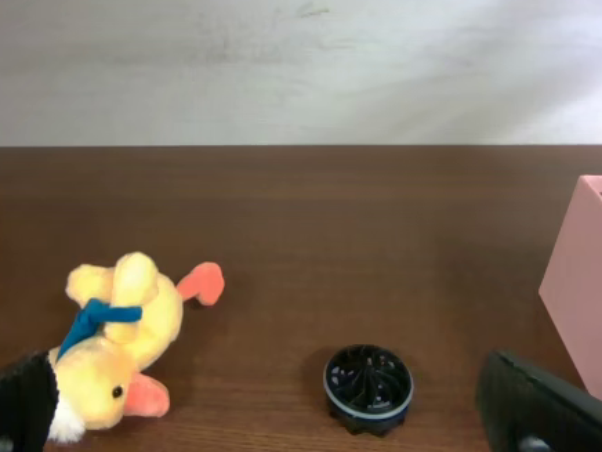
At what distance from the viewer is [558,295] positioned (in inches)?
13.03

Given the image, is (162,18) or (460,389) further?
(162,18)

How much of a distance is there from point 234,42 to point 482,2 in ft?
0.970

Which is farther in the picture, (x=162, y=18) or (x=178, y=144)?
(x=178, y=144)

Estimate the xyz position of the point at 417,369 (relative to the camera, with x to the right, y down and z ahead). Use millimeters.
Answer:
(77, 95, 305)

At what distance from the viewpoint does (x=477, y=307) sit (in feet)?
1.162

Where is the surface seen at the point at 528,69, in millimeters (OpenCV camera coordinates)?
(275, -190, 558)

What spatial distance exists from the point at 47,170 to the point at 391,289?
18.87 inches

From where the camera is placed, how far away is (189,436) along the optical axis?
0.866 feet

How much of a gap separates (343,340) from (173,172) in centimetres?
34.1

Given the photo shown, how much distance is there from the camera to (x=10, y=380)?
7.7 centimetres

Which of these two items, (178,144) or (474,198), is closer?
(474,198)

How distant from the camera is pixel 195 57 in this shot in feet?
1.872

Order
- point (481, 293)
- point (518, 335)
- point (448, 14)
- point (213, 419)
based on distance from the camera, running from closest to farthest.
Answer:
1. point (213, 419)
2. point (518, 335)
3. point (481, 293)
4. point (448, 14)

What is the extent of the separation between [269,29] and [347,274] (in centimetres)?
33.4

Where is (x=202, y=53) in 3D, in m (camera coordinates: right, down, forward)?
(-0.128, -0.223, 0.567)

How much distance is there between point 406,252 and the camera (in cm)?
41.3

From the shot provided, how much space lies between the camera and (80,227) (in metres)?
0.460

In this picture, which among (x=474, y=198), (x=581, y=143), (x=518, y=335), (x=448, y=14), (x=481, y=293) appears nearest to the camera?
(x=518, y=335)

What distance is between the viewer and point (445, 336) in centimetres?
32.9

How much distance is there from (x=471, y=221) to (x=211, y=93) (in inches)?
14.36

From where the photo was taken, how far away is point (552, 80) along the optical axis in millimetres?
563
